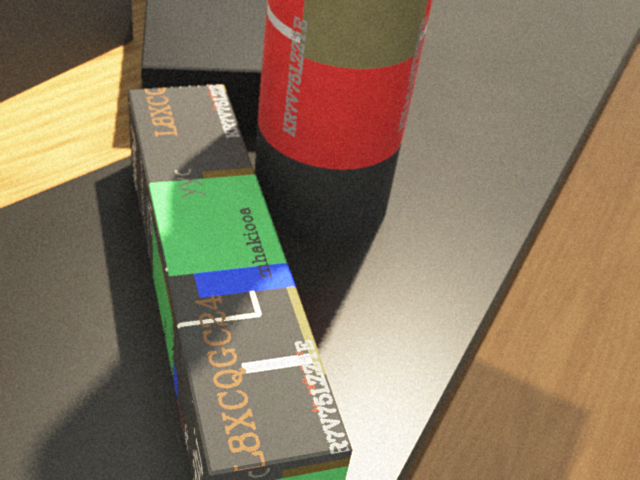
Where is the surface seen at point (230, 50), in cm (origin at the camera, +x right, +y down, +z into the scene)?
(-4.1, -8.7, 39.4)

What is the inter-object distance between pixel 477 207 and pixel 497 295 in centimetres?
5.4

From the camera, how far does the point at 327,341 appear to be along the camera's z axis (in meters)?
0.320

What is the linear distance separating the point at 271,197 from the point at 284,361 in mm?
109

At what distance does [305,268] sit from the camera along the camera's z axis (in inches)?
13.67

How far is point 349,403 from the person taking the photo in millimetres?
300

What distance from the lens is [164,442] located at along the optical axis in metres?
0.280

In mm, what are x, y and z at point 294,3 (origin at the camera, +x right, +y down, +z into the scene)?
(-9, -81, 294)

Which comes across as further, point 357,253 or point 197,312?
point 357,253

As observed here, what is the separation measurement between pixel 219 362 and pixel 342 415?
0.195 feet

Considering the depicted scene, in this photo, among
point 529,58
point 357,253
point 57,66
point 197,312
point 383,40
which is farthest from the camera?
point 529,58

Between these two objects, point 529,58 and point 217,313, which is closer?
point 217,313

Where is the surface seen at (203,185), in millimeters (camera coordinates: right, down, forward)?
(-43, -20, 317)

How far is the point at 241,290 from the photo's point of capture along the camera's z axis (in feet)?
0.917

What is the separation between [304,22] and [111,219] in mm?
121

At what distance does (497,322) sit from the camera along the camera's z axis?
153.4 centimetres

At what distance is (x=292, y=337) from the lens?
0.267 m

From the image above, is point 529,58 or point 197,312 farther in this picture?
point 529,58

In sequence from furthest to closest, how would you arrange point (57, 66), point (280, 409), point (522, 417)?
point (522, 417) → point (57, 66) → point (280, 409)

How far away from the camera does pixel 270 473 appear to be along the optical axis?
23.7 centimetres

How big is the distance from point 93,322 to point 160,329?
0.080ft

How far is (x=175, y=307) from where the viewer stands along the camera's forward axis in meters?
0.271

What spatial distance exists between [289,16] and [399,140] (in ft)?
0.238
